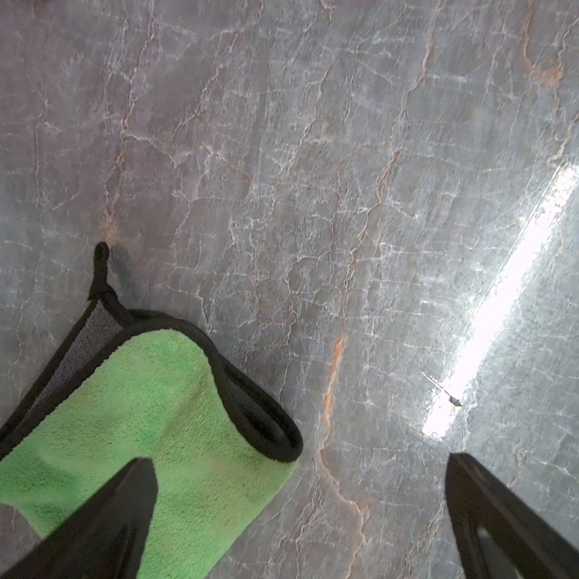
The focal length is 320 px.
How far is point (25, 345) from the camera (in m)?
0.228
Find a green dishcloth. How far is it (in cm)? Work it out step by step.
Pixel: (142, 417)
Endpoints: (44, 370), (254, 519)
Apparent size = sqrt((254 - 44)^2 + (519 - 370)^2) = 257 px
Actual size: about 15.7 cm
Depth = focal length * actual size / apparent size = 320 * 15.7 / 257 = 19.5 cm
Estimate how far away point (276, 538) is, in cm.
21.0
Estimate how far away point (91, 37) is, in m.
0.217
